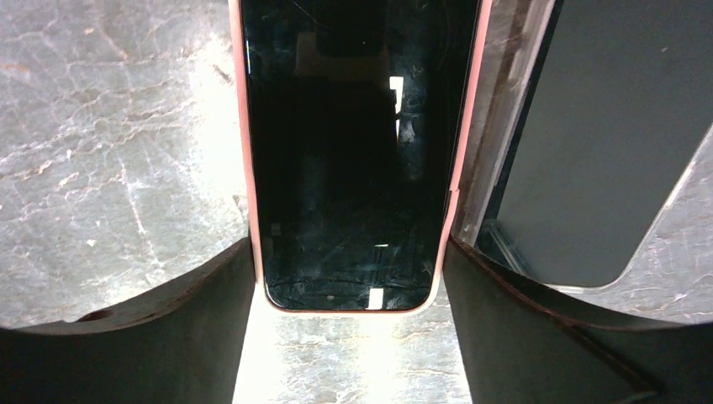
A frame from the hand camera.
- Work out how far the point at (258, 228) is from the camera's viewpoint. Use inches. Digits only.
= 5.4
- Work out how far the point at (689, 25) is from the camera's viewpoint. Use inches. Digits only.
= 4.5
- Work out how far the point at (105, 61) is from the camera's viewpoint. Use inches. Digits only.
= 4.7
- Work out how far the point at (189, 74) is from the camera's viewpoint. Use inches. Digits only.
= 4.8
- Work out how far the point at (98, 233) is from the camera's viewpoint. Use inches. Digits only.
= 5.8
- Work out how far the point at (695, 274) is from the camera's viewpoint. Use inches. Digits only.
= 6.6
